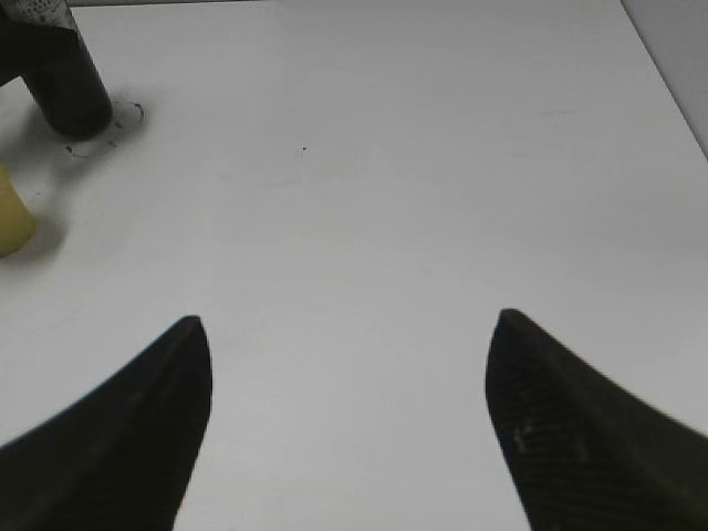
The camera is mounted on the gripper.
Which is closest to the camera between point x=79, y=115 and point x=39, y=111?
point x=79, y=115
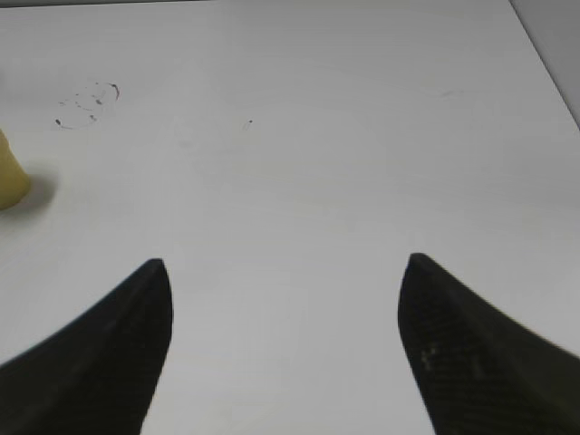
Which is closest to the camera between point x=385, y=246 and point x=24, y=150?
point x=385, y=246
